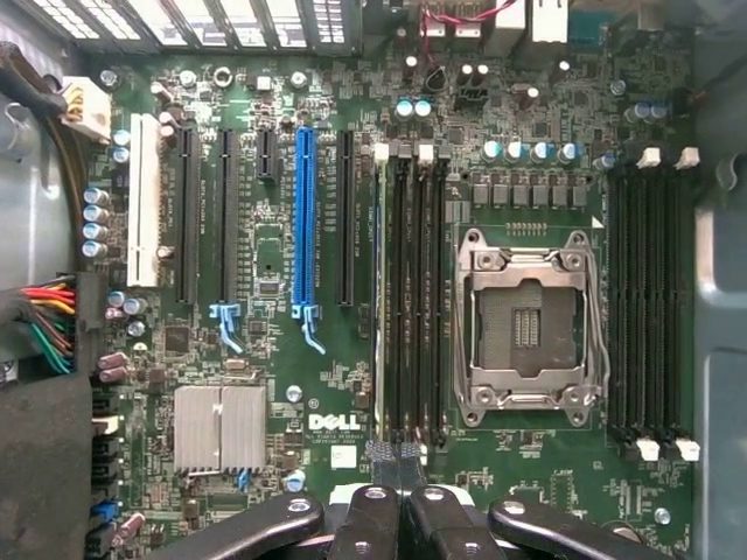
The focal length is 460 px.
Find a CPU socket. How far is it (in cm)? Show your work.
Pixel: (528, 314)
Edges: (526, 247), (526, 410)
Size in pixels = 410 - 247 = 163 px
Physical size ≈ 8.4 cm
Depth = focal length · physical size / size in pixels = 460 · 8.4 / 163 = 23.7 cm
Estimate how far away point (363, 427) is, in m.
0.239
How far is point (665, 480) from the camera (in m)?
0.242
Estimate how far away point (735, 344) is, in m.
0.218
